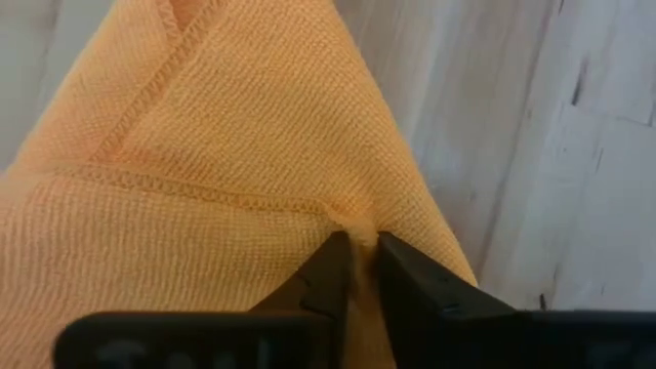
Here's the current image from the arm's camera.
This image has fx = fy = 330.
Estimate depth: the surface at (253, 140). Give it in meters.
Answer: In camera coordinates, the surface at (253, 140) has a depth of 0.10m.
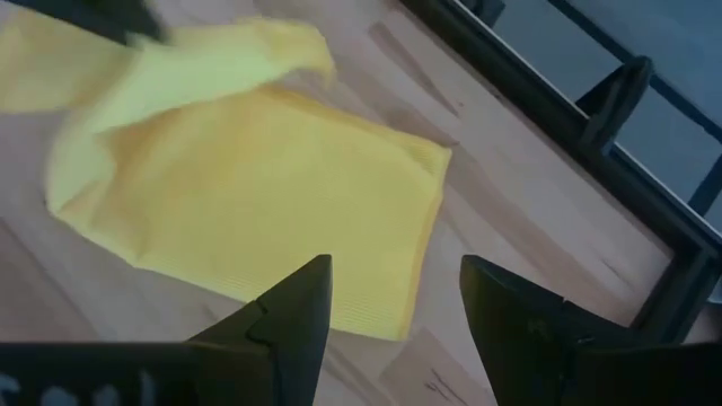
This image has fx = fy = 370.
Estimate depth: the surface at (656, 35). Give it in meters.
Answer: In camera coordinates, the surface at (656, 35) has a depth of 1.54m.
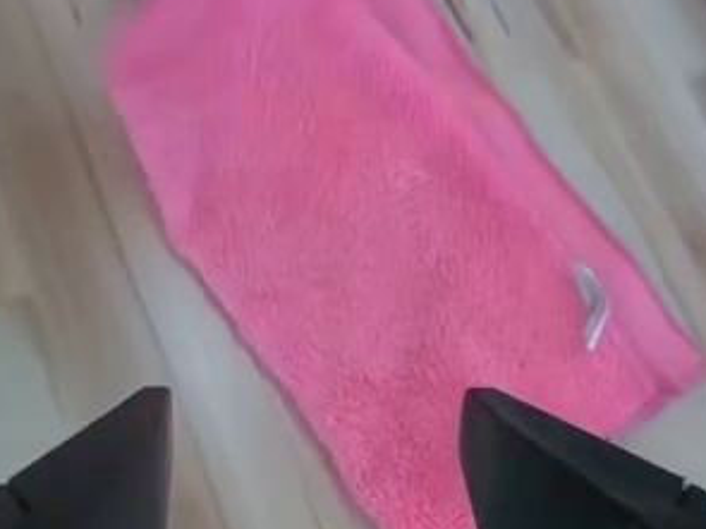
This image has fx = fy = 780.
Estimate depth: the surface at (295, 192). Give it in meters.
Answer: In camera coordinates, the surface at (295, 192) has a depth of 0.30m.
